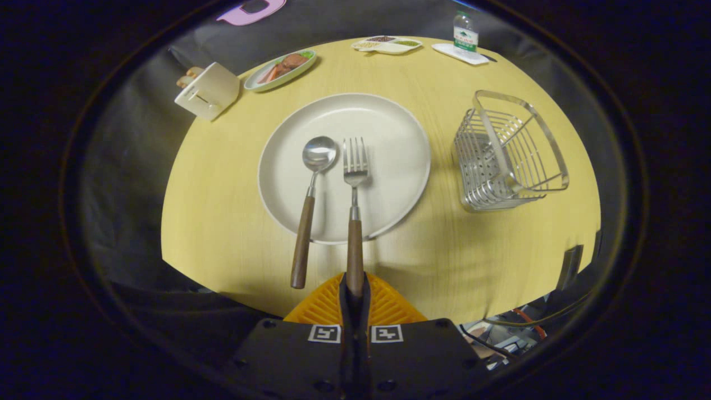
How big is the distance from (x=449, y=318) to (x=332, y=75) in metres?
0.497

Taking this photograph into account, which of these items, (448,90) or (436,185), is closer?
(436,185)

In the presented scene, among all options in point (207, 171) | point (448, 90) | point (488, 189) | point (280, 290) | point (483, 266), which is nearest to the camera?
point (488, 189)

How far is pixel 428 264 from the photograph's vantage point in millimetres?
172

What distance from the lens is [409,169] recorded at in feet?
0.639

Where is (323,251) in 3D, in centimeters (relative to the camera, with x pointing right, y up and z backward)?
(-3.6, -6.7, -20.0)

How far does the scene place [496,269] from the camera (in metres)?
0.150

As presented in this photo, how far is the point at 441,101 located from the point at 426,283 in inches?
11.46

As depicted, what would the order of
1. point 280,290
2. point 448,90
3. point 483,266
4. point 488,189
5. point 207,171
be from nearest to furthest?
point 488,189 < point 483,266 < point 280,290 < point 448,90 < point 207,171

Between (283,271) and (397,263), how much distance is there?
5.47 inches

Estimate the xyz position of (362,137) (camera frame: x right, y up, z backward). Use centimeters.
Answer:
(0.9, 9.2, -22.4)

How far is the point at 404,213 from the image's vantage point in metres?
0.164

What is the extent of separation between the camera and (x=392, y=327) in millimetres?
62

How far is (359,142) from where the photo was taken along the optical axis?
0.727 ft

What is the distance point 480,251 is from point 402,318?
142 mm

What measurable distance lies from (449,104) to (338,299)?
1.021 ft

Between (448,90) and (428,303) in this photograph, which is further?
(448,90)

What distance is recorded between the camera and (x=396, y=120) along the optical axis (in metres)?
0.211

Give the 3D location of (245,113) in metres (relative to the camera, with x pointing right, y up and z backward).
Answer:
(-0.253, 0.232, -0.323)

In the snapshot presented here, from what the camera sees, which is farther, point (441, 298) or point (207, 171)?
point (207, 171)

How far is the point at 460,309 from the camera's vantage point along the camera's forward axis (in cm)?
14.5

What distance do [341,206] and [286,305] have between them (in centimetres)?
16.5

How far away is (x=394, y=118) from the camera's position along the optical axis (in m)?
0.213
